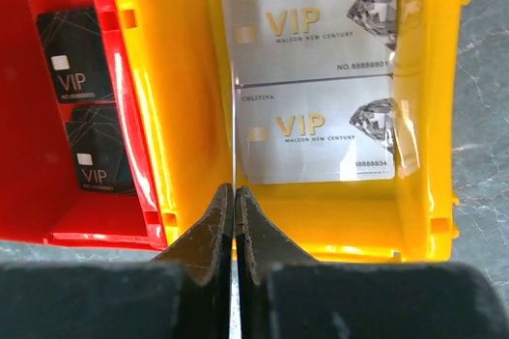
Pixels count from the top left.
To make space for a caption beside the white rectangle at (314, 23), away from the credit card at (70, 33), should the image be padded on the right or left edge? Right
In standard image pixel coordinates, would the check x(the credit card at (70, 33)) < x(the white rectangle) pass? Yes
